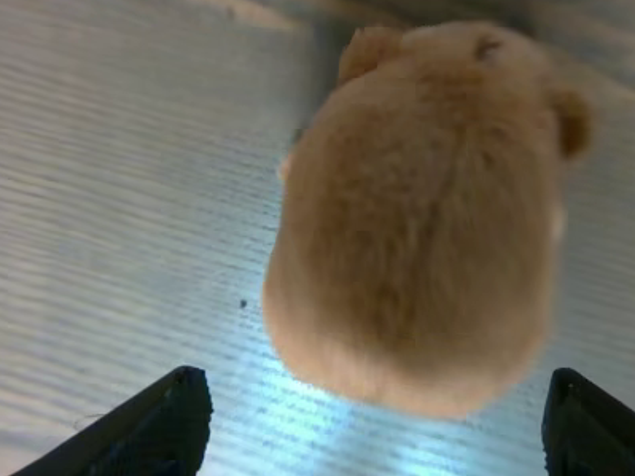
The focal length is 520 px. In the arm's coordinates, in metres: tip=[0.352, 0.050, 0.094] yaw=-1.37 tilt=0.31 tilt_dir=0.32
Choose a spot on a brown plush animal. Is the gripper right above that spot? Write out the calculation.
Brown plush animal: pixel (412, 274)
Going straight down, the gripper lands at: (368, 349)
Gap right in the picture ≈ 0.010 m
Gap up in the picture ≈ 0.017 m
Picture right, in the arm's axes = (cos(yaw), sin(yaw)) = (cos(-1.37), sin(-1.37)) = (0.199, -0.980)
Picture up, in the arm's axes = (-sin(yaw), cos(yaw)) = (0.980, 0.199)
Move = gap right · picture right + gap up · picture up = 0.010 · (0.199, -0.980) + 0.017 · (0.980, 0.199) = (0.019, -0.006) m
Target = tip + move = (0.352, 0.050) + (0.019, -0.006) = (0.371, 0.044) m
Distance to move = √(0.019² + (-0.006)²) = 0.01992 m
Lined up (within 0.02 m)? 0.01992 < 0.02, so yes
